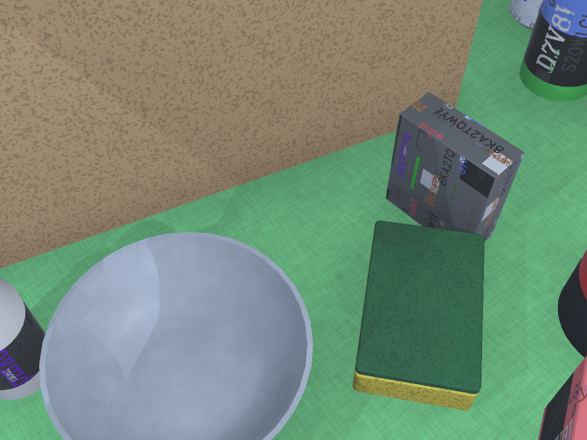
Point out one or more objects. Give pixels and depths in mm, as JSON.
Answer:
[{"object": "bowl", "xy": [177, 345], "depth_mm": 406}, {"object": "box", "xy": [450, 168], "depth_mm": 403}]

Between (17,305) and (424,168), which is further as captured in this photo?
(424,168)

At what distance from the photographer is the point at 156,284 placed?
1.362 feet

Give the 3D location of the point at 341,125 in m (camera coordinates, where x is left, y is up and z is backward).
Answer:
(-0.033, 0.066, -0.480)

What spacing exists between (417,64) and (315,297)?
0.17 meters

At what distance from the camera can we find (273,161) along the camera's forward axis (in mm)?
479

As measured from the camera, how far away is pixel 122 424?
1.224 ft

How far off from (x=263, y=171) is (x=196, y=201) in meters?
0.05

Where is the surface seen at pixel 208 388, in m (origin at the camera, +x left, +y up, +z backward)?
(0.049, -0.097, -0.390)

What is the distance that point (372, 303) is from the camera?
1.285 ft

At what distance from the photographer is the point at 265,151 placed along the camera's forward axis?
467 mm

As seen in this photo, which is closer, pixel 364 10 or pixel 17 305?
pixel 17 305

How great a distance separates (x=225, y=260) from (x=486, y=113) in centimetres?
24.1

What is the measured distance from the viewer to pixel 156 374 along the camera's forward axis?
0.40 meters

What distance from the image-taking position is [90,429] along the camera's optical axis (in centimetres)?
35.7

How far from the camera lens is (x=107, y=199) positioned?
0.44 meters

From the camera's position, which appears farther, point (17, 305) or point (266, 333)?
point (266, 333)

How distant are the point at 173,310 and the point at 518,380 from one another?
20.7 cm
